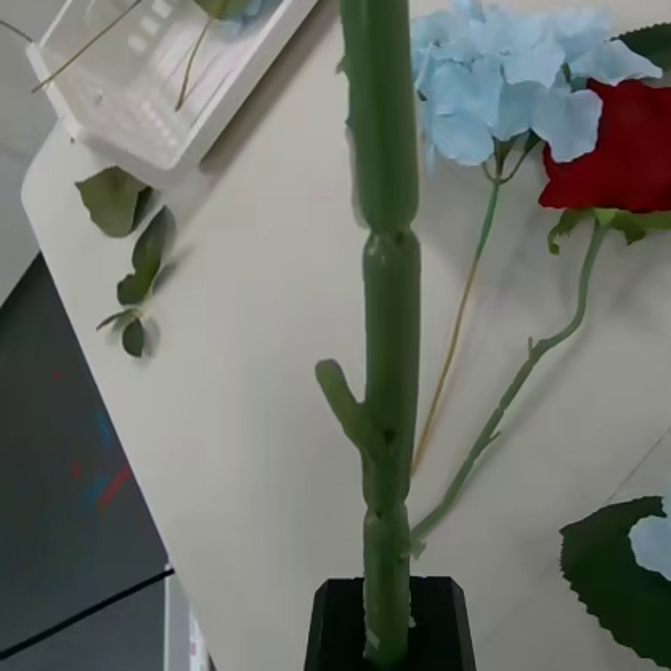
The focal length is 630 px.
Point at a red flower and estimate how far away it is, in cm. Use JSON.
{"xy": [631, 146], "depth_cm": 29.2}
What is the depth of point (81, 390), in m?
1.948
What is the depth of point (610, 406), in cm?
31.9
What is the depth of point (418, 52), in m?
0.334
